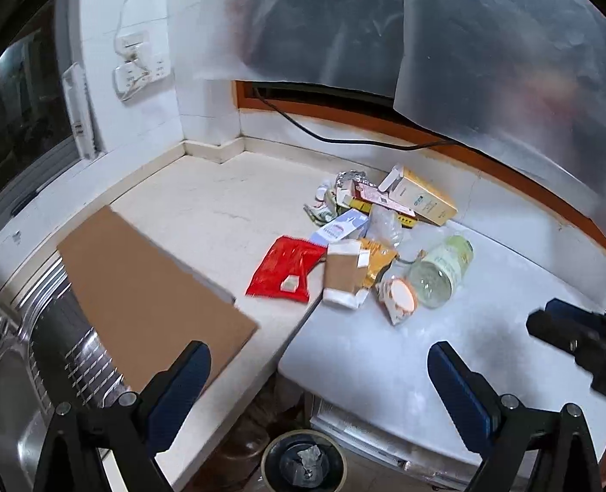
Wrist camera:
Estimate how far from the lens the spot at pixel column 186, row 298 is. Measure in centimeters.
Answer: About 31.7 centimeters.
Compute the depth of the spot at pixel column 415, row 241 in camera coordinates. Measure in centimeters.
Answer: About 40.7 centimeters.
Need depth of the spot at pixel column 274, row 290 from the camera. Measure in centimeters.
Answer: About 32.2 centimeters.
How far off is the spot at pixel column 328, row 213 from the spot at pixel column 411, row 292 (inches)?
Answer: About 7.7 inches.
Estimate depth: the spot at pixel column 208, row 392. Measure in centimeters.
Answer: About 23.9 centimeters.
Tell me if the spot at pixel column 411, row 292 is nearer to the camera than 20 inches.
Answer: Yes.
